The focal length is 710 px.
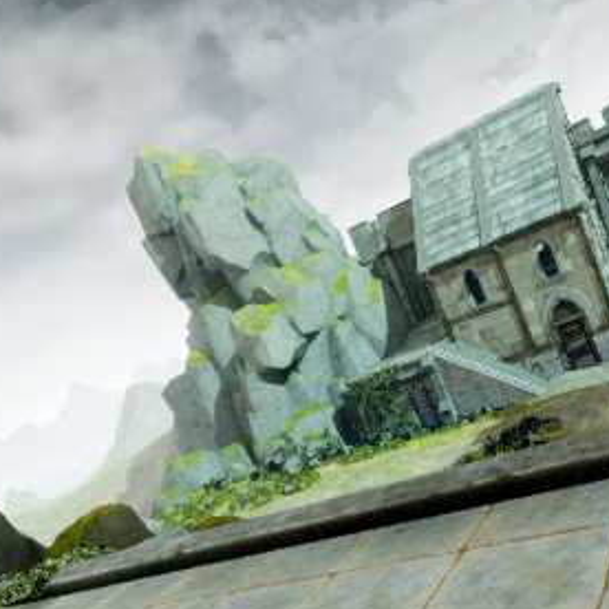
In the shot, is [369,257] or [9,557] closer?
[9,557]

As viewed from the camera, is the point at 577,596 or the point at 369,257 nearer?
the point at 577,596

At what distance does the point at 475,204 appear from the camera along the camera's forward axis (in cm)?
3630

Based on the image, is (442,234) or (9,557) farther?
(442,234)

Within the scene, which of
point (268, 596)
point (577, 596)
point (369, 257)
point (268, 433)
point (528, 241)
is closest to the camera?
point (577, 596)

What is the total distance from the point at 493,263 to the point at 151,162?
26335mm

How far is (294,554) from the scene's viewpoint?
7.02 meters

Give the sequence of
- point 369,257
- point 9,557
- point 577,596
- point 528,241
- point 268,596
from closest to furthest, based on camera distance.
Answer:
point 577,596, point 268,596, point 9,557, point 528,241, point 369,257

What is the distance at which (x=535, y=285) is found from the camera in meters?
34.1

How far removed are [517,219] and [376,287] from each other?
35.1 feet

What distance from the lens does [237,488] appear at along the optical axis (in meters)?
34.9

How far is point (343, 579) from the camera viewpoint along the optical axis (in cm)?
580

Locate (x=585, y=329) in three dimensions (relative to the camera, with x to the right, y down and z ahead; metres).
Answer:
(14.51, 1.33, 35.03)

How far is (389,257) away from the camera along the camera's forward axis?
4302 centimetres

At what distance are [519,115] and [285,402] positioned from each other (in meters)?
19.5

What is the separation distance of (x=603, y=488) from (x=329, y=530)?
2824 millimetres

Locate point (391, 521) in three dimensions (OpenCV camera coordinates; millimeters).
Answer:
(835, 2080, 6460)

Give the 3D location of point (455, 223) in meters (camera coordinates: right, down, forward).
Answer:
(7.91, -3.99, 36.72)

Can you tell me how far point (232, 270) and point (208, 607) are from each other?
37516 mm

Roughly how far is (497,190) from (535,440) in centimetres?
1444

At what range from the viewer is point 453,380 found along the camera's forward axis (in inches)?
1363

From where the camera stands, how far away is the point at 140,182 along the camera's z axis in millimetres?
51769

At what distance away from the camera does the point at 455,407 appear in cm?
3489
